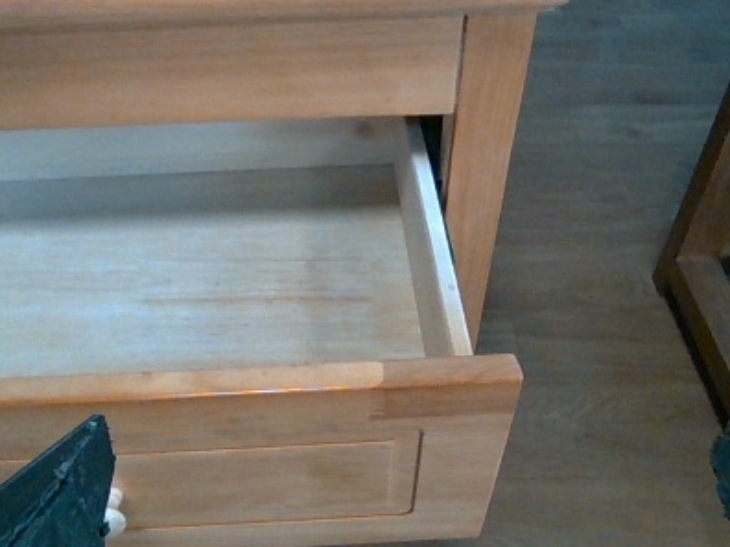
estimated depth of the dark wooden slatted rack at 723,164: 28.3in.
estimated depth of point 203,485: 12.9in.
estimated depth of point 590,102: 44.7in.
estimated depth of point 673,170: 40.2in.
estimated depth of point 181,389: 11.2in.
estimated depth of point 386,225: 19.9in.
